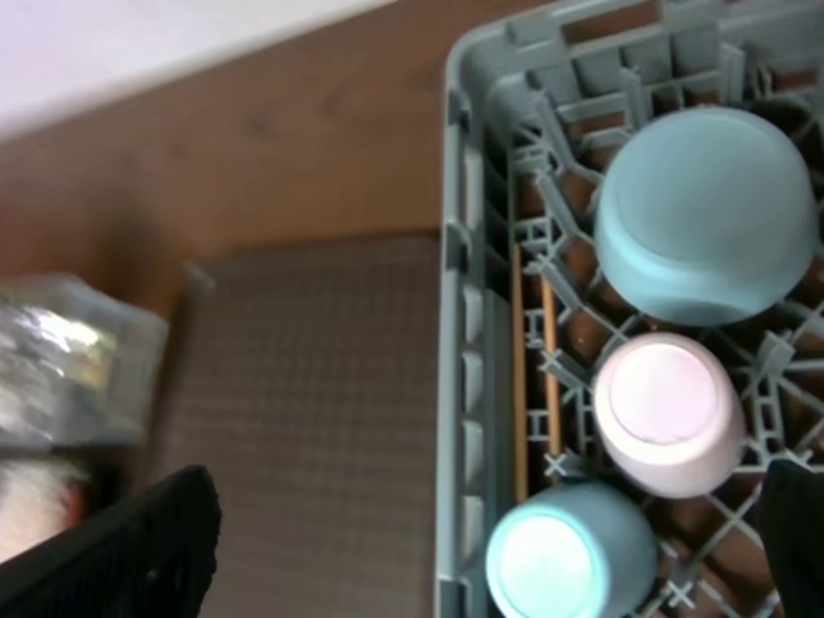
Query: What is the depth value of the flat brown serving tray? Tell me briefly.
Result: Depth: 17.5 inches.
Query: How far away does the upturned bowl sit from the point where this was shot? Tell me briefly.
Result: 10.7 inches from the camera.
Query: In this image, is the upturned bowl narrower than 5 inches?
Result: Yes.
